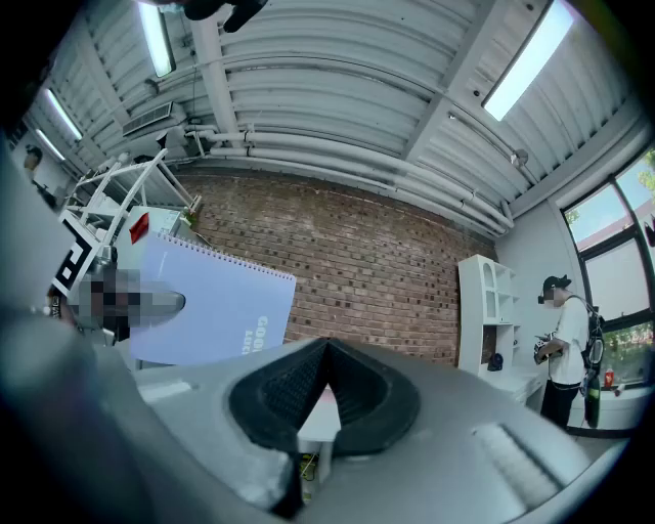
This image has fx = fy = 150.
- Looking at this photo, what's the depth of point (470,235)?
- Point (470,235) sits about 1.64 m away.
- Is point (337,139) further back in the scene than point (289,136)? Yes or no?
- yes
- Need depth of point (271,252) from the camera.
- Somewhere near 1.20 m.
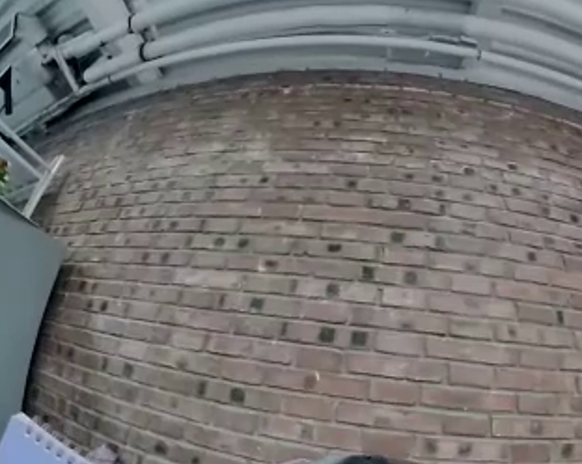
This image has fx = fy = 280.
- Looking at this photo, what's the depth of point (454,205)?
- Point (454,205) sits about 0.75 m away.
- Is point (291,196) further back in the scene than point (211,427)? Yes or no?
- yes
- Need depth of point (415,68) from the camera.
- Somewhere near 1.23 m.
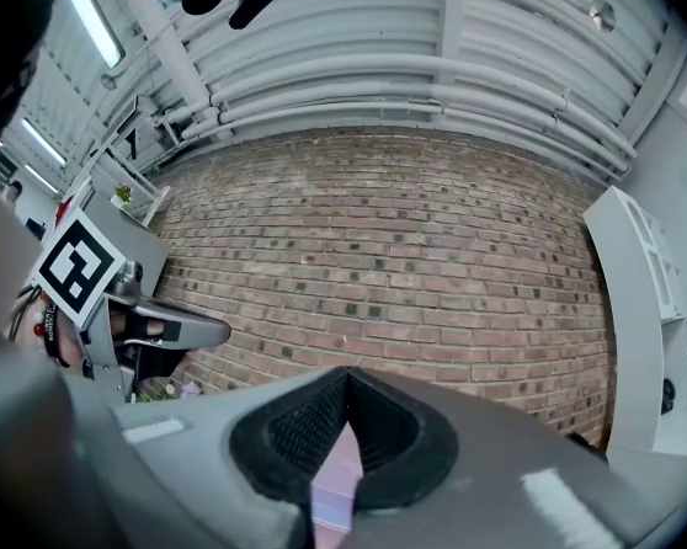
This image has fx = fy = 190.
- Looking at this photo, what's the depth of point (298,278)?
- Point (298,278) sits about 0.68 m away.
- Is point (234,261) further back in the scene than point (389,145)? Yes or no?
- no
- Need depth of point (272,168) from the camera.
- Somewhere near 0.98 m.
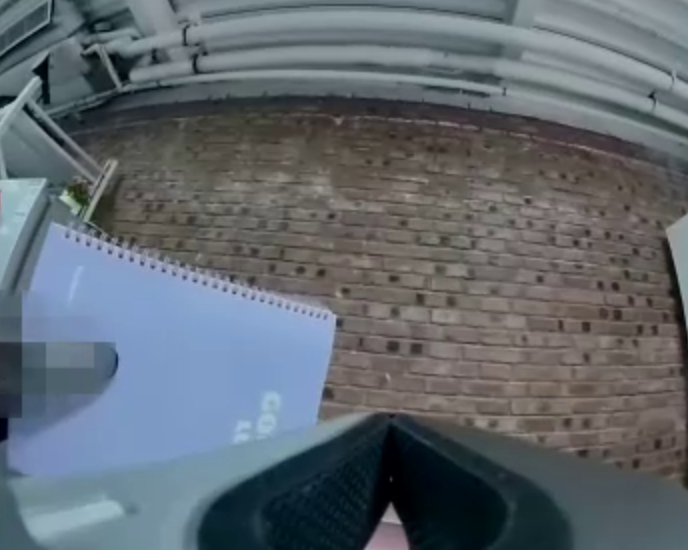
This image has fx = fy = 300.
- Looking at this photo, what's the depth of point (389,125)?
- Point (389,125) sits about 1.33 m away.
- Is point (439,107) further back in the scene than point (237,349)? Yes or no?
- yes
- Need depth of point (551,285) from the camera.
- Somewhere near 0.98 m.
